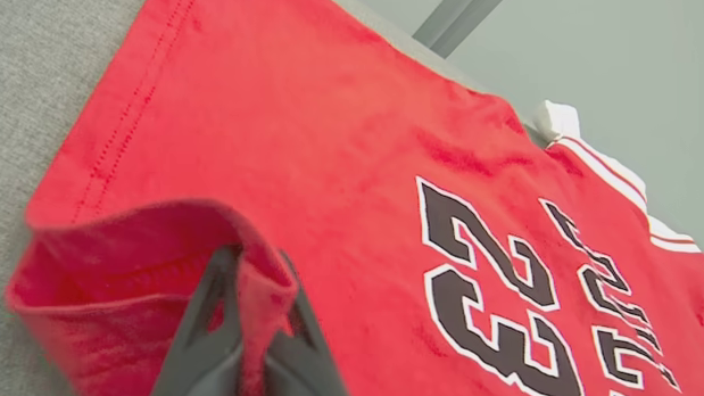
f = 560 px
Q: What's the camera's distance to pixel [82, 106]? [inches]
A: 6.6 in
Q: How far away from the viewer does pixel [14, 57] sit? [inches]
A: 6.4 in
Q: Which has the lower depth value, pixel [569, 166] or pixel [447, 291]?
A: pixel [447, 291]
Q: Need the closer of pixel [57, 393] and pixel [402, 258] to the camera.
A: pixel [57, 393]
Q: Quick one: depth of pixel [693, 351]? [inches]
A: 12.8 in
